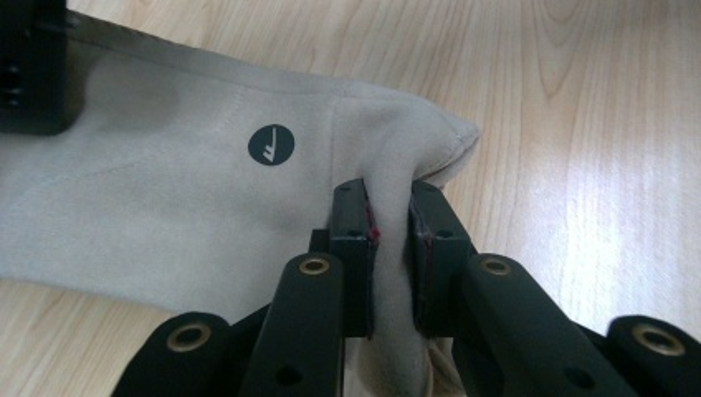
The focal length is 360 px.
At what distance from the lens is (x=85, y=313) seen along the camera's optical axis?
0.18m

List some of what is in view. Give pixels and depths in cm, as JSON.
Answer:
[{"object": "fabric", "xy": [205, 199], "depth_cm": 13.6}, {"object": "round dark logo", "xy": [271, 144], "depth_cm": 14.3}]

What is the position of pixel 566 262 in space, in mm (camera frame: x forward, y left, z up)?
(142, -87, -26)

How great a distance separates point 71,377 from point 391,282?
18.0cm

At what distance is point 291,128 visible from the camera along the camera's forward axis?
14.3 cm

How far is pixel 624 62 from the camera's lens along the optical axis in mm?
167

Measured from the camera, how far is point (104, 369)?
6.64 inches

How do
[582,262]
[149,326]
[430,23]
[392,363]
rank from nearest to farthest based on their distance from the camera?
[392,363], [582,262], [149,326], [430,23]

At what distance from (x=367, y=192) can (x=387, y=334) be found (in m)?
0.04

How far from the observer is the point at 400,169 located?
104 mm

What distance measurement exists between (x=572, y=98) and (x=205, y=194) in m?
0.17

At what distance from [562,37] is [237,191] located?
17.5 centimetres

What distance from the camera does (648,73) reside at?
162 mm

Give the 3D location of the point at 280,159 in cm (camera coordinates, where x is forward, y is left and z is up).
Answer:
(14.1, 2.7, 1.5)

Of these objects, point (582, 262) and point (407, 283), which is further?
point (582, 262)

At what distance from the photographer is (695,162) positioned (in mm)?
144

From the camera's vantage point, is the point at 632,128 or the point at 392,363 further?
the point at 632,128

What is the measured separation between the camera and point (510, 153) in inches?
6.43
